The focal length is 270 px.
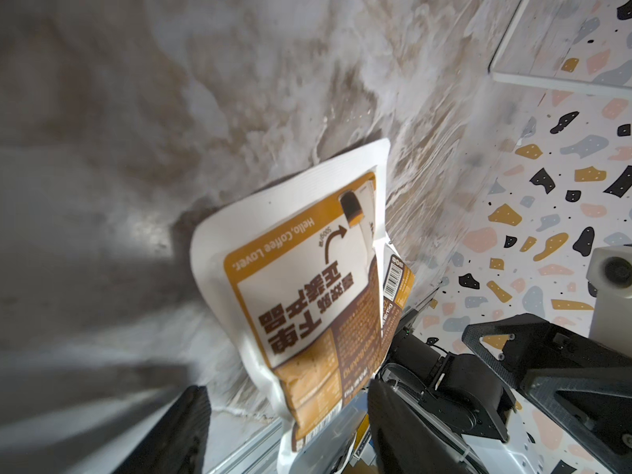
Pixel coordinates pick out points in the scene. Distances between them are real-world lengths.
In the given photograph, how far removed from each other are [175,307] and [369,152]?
0.094 meters

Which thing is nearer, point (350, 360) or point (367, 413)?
point (350, 360)

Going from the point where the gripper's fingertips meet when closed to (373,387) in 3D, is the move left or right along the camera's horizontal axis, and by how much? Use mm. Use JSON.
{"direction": "right", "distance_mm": 29}

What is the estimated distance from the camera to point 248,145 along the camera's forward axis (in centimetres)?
7.1

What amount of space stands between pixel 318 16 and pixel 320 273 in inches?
2.82

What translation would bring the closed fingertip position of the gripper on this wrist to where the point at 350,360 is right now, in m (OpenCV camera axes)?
(0.025, -0.002, 0.026)

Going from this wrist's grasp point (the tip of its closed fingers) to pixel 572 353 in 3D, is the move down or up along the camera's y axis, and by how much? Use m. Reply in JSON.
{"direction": "down", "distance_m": 0.040}

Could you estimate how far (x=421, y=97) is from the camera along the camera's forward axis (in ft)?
0.458

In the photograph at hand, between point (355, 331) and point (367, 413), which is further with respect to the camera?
point (367, 413)

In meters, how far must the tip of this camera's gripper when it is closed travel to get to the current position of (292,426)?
0.015

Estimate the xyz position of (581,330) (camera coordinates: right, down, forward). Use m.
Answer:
(0.502, 0.167, 0.557)

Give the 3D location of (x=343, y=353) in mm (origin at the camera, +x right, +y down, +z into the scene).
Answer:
(11, 47, 114)

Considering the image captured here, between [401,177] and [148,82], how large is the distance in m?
0.146

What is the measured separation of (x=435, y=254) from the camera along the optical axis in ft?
1.287

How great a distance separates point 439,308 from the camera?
2.210 ft

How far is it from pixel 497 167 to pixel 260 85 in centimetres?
51.5

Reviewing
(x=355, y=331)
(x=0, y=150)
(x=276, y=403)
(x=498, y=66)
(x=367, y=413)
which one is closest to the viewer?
(x=0, y=150)

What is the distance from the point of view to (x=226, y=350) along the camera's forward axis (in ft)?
0.343

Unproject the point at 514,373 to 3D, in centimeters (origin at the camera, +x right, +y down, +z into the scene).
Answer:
(18.6, 12.1, 26.8)

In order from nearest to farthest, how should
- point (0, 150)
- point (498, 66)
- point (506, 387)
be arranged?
point (0, 150)
point (498, 66)
point (506, 387)

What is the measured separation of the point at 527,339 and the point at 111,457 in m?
0.323

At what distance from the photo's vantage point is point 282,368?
3.55 inches

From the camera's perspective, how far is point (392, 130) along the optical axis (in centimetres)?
13.1

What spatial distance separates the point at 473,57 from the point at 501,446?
39.5cm

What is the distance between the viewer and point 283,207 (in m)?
0.088

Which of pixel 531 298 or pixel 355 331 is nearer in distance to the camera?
pixel 355 331

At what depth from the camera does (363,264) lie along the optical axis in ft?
0.391
